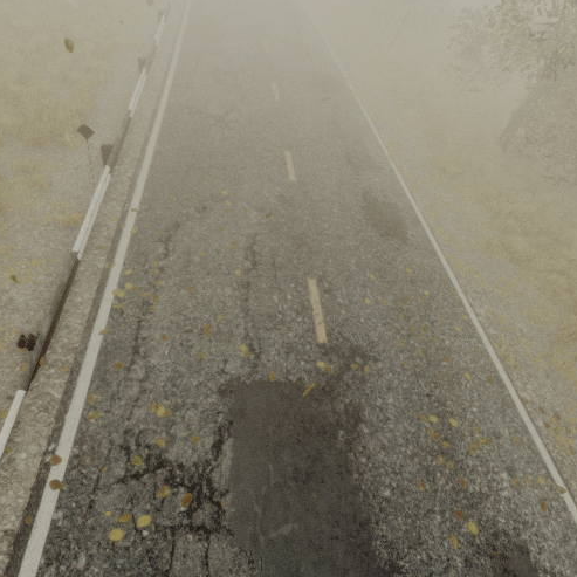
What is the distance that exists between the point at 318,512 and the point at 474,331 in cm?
497

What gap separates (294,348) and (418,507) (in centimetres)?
285

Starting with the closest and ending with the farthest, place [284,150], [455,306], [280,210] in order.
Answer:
[455,306], [280,210], [284,150]

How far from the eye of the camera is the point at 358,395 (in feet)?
19.9

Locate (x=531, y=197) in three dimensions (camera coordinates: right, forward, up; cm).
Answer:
(846, 1279, 319)

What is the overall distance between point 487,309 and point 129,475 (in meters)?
7.84

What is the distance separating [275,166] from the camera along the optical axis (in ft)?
33.0

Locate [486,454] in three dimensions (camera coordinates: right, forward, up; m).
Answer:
(3.13, 5.95, -2.61)

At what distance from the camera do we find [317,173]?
10314 millimetres

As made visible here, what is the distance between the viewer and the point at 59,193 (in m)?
7.92

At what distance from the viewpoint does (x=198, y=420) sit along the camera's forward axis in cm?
528

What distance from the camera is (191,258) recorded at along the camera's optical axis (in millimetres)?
7259

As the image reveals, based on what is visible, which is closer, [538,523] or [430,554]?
[430,554]

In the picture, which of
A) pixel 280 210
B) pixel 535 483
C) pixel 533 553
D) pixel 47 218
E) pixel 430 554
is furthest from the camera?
pixel 280 210

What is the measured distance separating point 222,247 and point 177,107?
6.21 metres

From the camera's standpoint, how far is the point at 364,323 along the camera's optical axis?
23.3 ft

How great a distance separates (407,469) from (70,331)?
5.50 m

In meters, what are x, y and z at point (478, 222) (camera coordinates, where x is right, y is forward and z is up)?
(5.59, 10.89, 1.95)

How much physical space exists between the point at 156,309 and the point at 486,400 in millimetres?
5971

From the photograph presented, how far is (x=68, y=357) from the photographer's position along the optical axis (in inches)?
222

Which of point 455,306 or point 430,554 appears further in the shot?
point 455,306

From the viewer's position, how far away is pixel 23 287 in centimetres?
630

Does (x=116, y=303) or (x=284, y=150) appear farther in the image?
(x=284, y=150)
